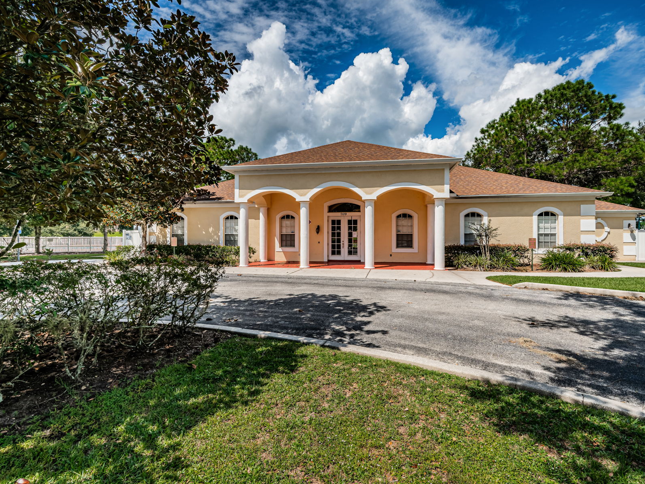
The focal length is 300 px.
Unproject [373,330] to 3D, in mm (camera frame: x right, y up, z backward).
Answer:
(895, -1520, -5199)

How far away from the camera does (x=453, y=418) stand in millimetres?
2689

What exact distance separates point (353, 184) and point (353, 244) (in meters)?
3.93

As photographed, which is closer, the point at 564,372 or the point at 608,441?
the point at 608,441

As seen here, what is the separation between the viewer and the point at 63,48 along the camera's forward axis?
8.16 feet

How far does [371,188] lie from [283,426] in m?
11.7

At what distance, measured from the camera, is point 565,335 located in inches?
196

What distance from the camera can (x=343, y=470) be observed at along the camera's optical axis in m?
2.14

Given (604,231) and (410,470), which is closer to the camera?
(410,470)

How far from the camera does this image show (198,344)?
451cm

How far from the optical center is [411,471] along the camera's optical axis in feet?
6.99

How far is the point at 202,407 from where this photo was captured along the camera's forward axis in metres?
2.90

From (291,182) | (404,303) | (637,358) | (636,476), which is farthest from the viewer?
(291,182)

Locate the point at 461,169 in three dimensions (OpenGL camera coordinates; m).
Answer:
(8.87, 4.65, -18.79)

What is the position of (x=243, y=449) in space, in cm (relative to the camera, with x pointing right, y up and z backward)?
(-60, -160, -238)

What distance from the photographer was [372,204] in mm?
13393

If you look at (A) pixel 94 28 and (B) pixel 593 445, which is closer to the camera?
(B) pixel 593 445

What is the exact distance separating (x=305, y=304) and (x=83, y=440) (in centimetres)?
489

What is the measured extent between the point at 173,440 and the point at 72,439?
0.80 m

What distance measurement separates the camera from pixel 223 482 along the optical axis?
205 centimetres

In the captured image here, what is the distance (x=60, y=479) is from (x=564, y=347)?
232 inches

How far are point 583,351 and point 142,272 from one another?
6.44 metres

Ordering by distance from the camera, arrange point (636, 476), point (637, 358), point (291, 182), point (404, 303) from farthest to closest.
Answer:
point (291, 182)
point (404, 303)
point (637, 358)
point (636, 476)
